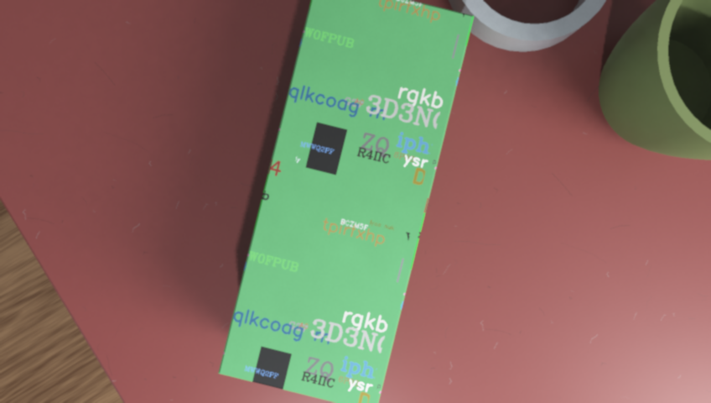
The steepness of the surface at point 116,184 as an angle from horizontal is 0 degrees.
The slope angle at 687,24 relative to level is 78 degrees.
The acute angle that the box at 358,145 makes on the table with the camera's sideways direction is 76 degrees.
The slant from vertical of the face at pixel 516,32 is 90 degrees.
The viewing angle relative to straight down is 0 degrees.
